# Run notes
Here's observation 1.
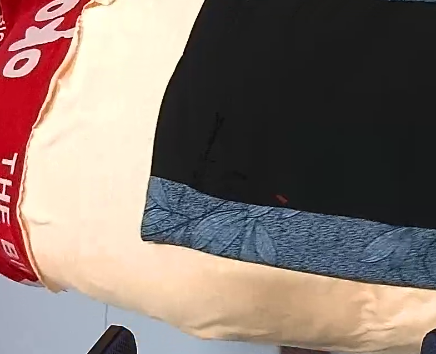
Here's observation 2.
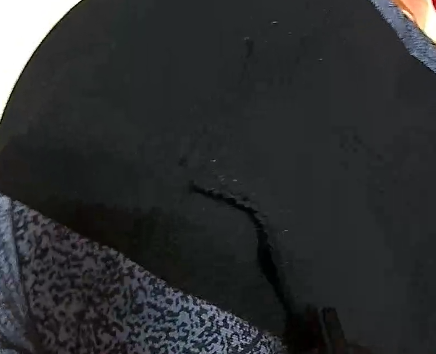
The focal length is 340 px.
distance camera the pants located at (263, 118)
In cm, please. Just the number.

15.5

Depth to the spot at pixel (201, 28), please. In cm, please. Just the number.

15.3

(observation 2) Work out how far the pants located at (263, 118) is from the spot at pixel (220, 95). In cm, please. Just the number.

2.3

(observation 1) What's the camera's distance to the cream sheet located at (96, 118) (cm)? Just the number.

40.8

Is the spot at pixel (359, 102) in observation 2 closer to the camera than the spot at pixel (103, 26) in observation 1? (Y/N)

Y

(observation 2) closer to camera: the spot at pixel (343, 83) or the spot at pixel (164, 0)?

spot at pixel (164, 0)

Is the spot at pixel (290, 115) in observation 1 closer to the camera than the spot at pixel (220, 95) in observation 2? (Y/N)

N

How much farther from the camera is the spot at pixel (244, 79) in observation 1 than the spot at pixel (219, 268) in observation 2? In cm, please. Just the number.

21.3

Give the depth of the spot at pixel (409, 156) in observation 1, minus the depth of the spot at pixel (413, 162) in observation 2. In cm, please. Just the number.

6.2

